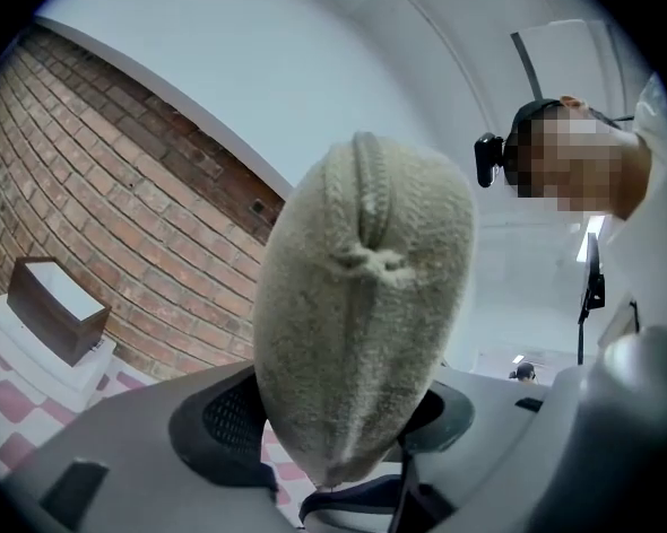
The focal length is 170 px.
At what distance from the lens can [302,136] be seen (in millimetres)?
433

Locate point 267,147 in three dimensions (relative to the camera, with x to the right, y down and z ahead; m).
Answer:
(-0.167, -0.313, 0.377)

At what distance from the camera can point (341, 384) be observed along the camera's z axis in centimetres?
5.5

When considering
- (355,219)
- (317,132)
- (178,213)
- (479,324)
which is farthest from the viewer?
(479,324)

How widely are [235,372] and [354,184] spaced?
10.1 cm

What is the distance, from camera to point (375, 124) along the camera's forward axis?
64.5cm

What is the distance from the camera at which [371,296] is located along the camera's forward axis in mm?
50

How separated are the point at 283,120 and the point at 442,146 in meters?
1.449

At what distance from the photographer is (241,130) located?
33.1 centimetres

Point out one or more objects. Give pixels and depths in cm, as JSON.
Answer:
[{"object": "case", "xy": [357, 321], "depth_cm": 5.1}]

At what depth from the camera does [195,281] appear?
391mm

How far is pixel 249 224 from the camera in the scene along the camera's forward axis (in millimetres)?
488

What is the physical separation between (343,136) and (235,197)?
422mm

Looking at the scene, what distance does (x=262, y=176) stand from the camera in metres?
0.447

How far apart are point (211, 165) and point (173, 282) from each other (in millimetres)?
363

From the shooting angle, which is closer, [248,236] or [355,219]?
[355,219]

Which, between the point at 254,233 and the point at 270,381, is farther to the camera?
the point at 254,233

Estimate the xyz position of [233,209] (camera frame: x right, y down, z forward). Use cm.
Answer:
(-30.0, -17.6, 45.7)
